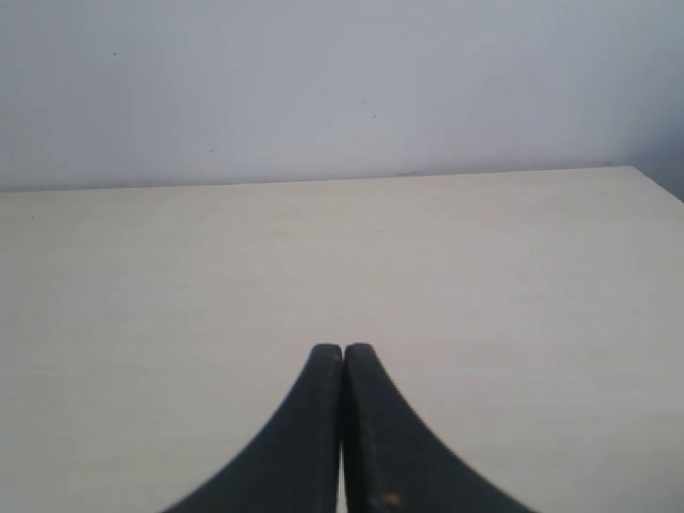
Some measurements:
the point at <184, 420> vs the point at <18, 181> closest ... the point at <184, 420>
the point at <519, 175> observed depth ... 0.659 metres
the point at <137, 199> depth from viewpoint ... 0.627 metres
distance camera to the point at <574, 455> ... 0.320 metres
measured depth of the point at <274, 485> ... 0.066 metres
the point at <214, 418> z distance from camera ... 0.358 metres
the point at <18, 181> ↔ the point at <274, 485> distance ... 0.700 metres
